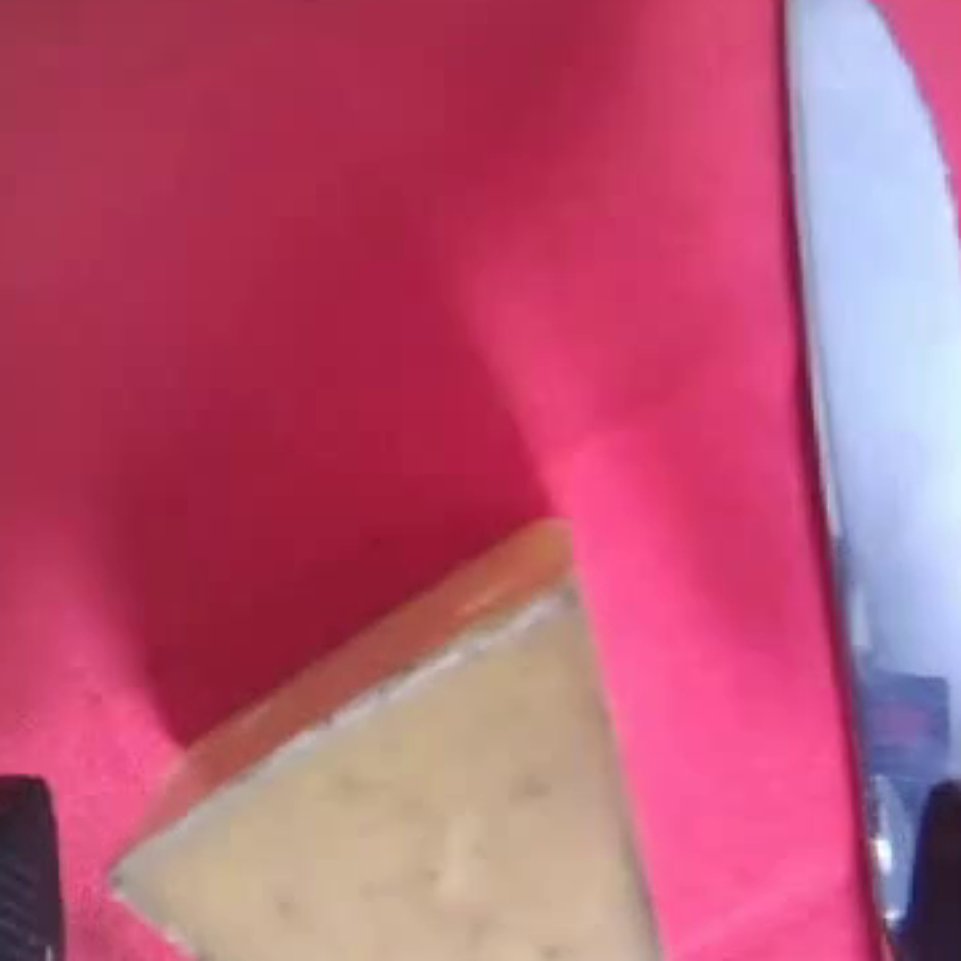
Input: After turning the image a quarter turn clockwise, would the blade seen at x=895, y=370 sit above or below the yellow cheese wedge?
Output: below
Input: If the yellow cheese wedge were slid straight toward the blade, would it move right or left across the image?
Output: right
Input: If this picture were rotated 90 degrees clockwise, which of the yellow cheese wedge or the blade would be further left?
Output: the yellow cheese wedge
